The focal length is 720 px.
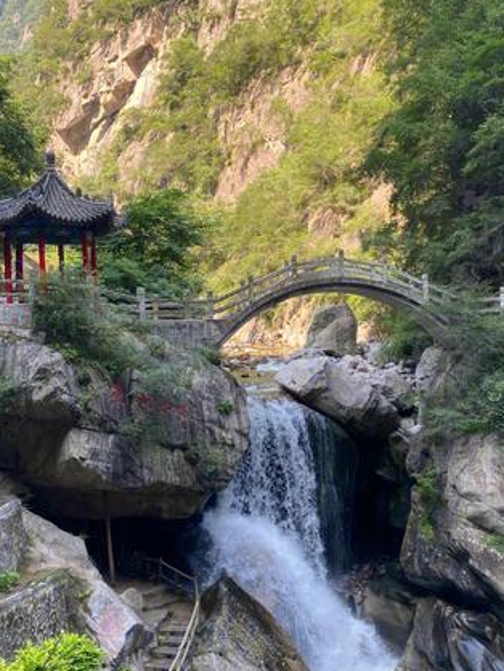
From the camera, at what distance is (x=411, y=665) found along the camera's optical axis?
15424 millimetres

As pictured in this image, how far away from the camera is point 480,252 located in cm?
2034

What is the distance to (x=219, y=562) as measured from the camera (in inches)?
669

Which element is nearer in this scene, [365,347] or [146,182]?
[365,347]

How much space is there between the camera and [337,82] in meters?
41.3

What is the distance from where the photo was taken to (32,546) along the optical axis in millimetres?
12810

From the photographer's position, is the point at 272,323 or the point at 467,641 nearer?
the point at 467,641

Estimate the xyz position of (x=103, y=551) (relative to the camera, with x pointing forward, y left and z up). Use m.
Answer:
(16.42, 3.25, -4.76)

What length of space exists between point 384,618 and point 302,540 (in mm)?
2665

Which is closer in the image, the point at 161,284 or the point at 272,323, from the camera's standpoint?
the point at 161,284

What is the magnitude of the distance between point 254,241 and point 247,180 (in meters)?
8.13

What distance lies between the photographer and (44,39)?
6641 centimetres

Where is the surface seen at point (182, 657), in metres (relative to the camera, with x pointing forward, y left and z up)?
(12.29, 1.14, -5.34)

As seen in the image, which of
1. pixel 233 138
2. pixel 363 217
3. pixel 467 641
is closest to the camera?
pixel 467 641

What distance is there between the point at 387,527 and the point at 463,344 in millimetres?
6579

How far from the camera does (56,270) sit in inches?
598

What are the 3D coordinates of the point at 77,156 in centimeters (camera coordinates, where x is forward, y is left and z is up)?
(6076, 1431, 1480)

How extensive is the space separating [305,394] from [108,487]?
270 inches

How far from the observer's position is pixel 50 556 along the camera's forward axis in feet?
42.0

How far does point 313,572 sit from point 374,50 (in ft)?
102

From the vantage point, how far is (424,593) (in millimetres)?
16491

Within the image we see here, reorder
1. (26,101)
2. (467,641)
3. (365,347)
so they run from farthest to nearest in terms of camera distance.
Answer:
(26,101)
(365,347)
(467,641)

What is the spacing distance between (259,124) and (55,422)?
37.0m
